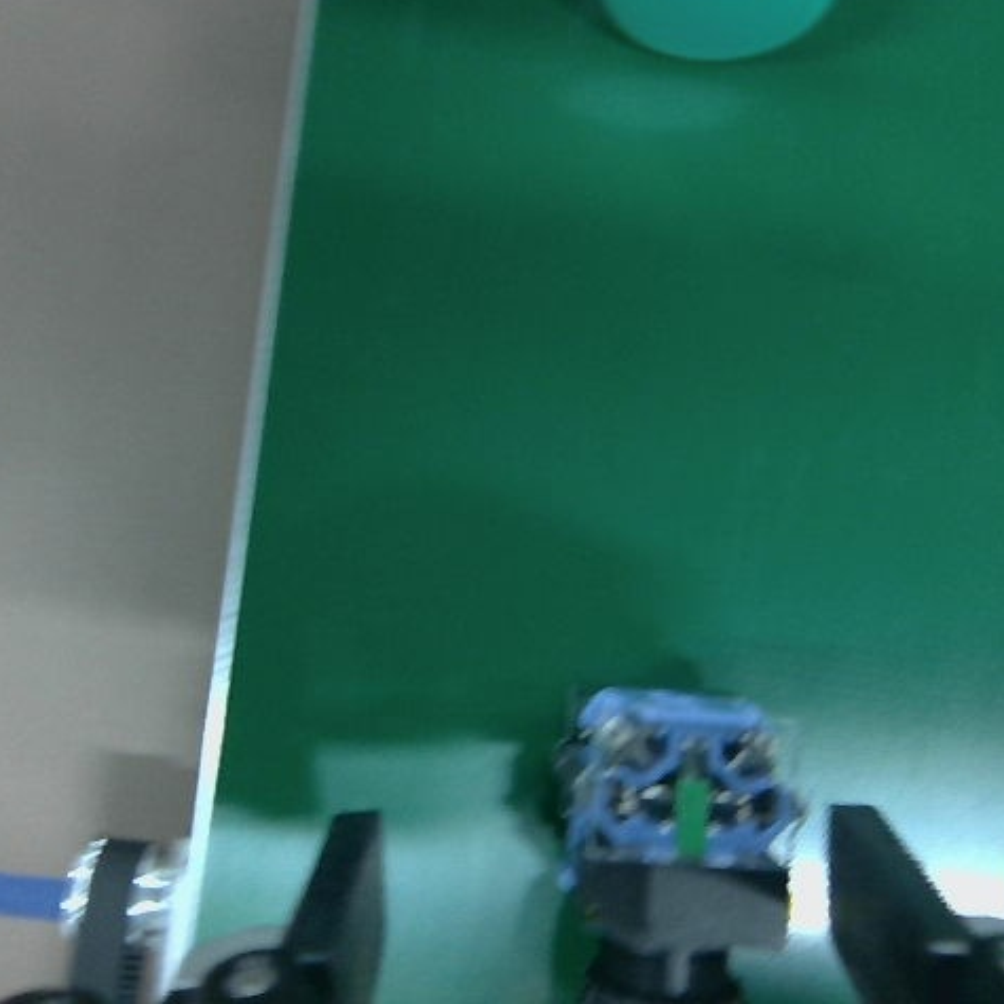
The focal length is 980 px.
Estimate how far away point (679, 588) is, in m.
0.176
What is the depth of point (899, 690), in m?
0.180
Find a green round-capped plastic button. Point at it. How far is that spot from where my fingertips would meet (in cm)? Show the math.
Where the fingertips would meet: at (599, 852), depth ≈ 16.0 cm
Green round-capped plastic button: at (679, 22), depth ≈ 17.3 cm
Forward = object depth - fingertip depth = 17.3 - 16.0 = 1.3 cm
Right of the fingertips ≈ 1.5 cm
Down from the fingertips ≈ -14.2 cm
Distance = sqrt(forward^2 + right^2 + down^2) = sqrt(1.3^2 + 1.5^2 + (-14.2)^2) = 14.3 cm
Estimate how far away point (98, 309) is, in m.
0.233
